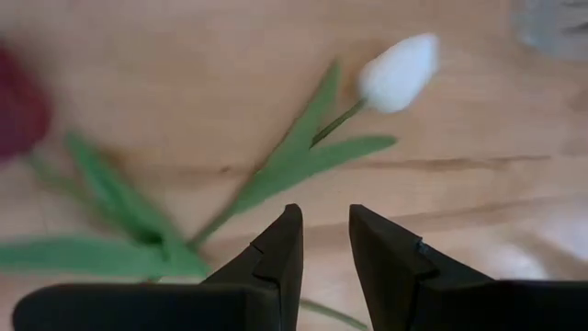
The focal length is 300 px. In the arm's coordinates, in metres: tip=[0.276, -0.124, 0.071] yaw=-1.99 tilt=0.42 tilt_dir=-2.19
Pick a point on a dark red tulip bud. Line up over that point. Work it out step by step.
Dark red tulip bud: pixel (16, 106)
Spot straight below the gripper: (260, 149)
Gap right in the image ≈ -0.109 m
Gap up in the image ≈ 0.035 m
Image right, in the arm's axes = (cos(yaw), sin(yaw)) = (cos(-1.99), sin(-1.99)) = (-0.407, -0.913)
Image up, in the arm's axes = (-sin(yaw), cos(yaw)) = (0.913, -0.407)
Move = gap right × image right + gap up × image up = -0.109 × (-0.407, -0.913) + 0.035 × (0.913, -0.407) = (0.076, 0.085) m
New position = tip + move = (0.276, -0.124) + (0.076, 0.085) = (0.352, -0.039) m
Distance to move = √(0.076² + 0.085²) = 0.114 m
Lined up before moving (within 0.02 m)? 0.114 ≥ 0.02, so no
